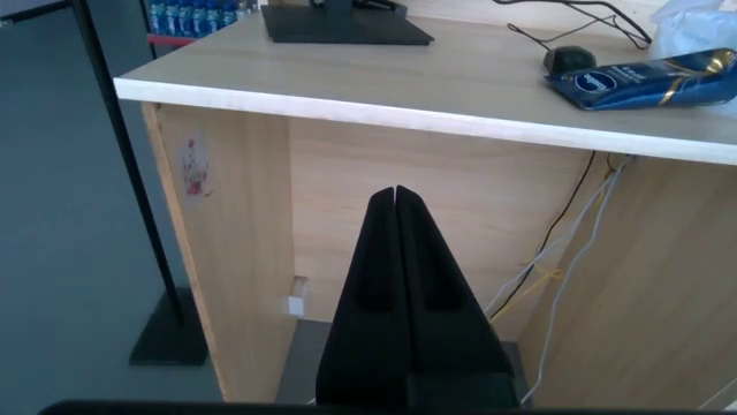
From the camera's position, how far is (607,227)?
79.0 centimetres

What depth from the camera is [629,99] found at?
33.8cm

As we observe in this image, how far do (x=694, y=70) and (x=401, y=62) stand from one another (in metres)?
0.284

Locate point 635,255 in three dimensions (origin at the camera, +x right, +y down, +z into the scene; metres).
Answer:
(0.518, 0.069, 0.715)

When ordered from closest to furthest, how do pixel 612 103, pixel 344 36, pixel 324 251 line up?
pixel 612 103, pixel 344 36, pixel 324 251

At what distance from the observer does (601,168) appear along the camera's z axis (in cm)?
78.7

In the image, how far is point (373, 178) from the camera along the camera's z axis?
2.758 feet

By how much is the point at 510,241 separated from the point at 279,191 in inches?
22.59

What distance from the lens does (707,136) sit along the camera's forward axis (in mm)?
310

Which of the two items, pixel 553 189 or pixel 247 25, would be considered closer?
pixel 247 25

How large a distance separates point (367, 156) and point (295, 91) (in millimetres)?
492

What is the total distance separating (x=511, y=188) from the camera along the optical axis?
2.753 feet

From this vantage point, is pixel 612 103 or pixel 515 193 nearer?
pixel 612 103

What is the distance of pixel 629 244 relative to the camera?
72.9cm

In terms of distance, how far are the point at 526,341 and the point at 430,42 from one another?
36.80 inches

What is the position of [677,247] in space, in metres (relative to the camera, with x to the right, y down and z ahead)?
(0.528, 0.047, 0.629)

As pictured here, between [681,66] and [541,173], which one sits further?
[541,173]

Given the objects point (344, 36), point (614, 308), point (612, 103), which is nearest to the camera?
point (612, 103)

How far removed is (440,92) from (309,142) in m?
0.491

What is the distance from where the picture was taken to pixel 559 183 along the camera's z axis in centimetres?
82.4

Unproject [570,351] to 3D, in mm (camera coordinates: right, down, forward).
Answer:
(494, 315, 899)

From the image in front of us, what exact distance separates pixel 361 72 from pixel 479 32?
0.287 meters

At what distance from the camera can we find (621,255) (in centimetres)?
74.6
